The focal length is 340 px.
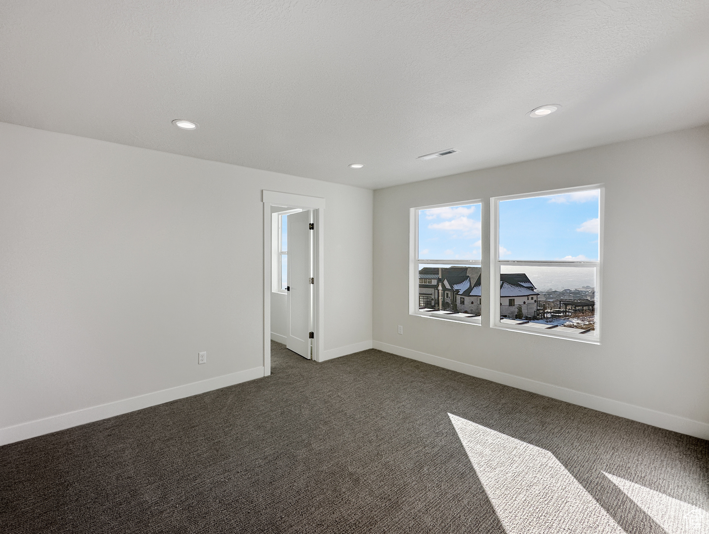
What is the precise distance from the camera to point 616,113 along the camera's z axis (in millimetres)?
2418

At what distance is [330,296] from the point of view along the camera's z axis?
4.75 m

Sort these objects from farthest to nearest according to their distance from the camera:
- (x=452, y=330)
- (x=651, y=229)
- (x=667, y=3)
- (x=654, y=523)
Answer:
(x=452, y=330)
(x=651, y=229)
(x=654, y=523)
(x=667, y=3)

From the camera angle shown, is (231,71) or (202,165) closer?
(231,71)

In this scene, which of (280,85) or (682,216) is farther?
(682,216)

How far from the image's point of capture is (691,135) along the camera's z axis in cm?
268

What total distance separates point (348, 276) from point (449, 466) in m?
3.00

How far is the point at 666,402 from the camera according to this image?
9.25ft

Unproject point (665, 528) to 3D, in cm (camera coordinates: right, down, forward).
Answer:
(162, 137, 180)

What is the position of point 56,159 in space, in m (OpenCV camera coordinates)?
(-2.39, -0.86, 2.77)

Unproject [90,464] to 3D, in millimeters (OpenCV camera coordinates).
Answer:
(-1792, 1339, 2336)

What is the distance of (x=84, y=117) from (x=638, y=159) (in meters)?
4.39

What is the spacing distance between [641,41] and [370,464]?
2794 millimetres

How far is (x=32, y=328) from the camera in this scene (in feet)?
8.86

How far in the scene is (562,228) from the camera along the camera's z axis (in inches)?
136

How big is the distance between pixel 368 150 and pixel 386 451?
2552 mm

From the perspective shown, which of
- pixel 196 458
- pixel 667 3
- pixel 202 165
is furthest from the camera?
pixel 202 165

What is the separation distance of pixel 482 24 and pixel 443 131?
129 cm

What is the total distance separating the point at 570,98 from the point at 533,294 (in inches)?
83.1

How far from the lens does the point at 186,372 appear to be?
3492 millimetres

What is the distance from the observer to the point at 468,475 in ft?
7.30

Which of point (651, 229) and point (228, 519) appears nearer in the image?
point (228, 519)

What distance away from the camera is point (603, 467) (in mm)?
2309
